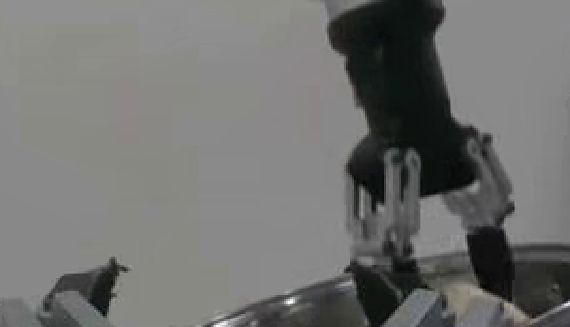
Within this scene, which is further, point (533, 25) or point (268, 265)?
point (533, 25)

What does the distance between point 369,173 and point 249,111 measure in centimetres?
42.1

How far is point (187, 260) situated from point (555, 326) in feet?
1.577

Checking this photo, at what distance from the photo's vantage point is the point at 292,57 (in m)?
0.803

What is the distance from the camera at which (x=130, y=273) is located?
684 mm

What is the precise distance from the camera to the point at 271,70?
2.588 ft

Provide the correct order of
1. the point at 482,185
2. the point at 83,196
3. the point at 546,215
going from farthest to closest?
the point at 546,215, the point at 83,196, the point at 482,185

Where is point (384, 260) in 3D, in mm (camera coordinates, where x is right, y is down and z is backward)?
(51, 51, -340)

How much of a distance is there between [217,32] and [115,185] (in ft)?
0.744

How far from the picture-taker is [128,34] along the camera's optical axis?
71.1 centimetres

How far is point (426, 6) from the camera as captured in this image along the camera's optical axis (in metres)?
0.364

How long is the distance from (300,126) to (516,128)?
0.354 m

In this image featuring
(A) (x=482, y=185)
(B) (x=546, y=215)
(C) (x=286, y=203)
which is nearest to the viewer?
(A) (x=482, y=185)

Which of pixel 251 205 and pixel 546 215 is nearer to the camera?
pixel 251 205

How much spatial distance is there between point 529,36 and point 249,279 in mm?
583

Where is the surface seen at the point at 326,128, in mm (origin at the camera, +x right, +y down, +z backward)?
(50, -45, -817)

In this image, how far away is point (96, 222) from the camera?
0.674 metres

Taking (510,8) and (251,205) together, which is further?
(510,8)

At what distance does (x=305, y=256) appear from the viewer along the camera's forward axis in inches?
30.99

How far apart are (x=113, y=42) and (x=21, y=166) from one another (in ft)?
0.585

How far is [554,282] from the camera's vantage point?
448mm

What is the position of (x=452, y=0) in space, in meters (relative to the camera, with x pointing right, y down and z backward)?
(0.241, -0.239, -0.940)

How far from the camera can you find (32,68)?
0.660 metres
